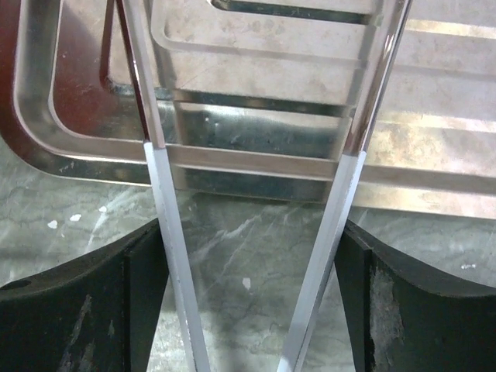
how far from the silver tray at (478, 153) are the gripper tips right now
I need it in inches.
4.3

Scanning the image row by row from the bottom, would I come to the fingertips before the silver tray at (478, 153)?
yes

